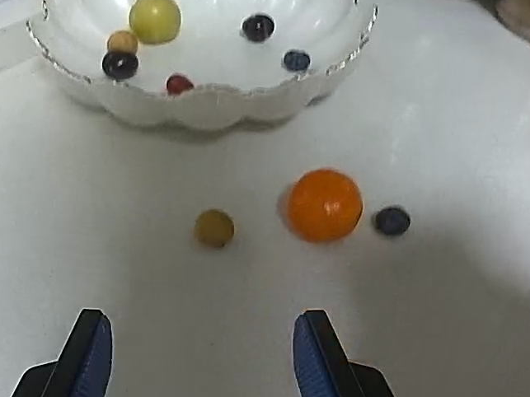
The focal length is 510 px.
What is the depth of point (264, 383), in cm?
24.7
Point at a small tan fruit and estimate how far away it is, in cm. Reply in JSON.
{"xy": [122, 43], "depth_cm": 43.0}
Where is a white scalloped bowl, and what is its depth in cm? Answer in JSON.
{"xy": [200, 109], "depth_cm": 31.9}
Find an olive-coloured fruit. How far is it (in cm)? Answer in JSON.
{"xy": [214, 228], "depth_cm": 29.8}
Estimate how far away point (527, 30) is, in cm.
48.0
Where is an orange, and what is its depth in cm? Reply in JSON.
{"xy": [324, 205], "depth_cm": 28.8}
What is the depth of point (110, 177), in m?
0.35
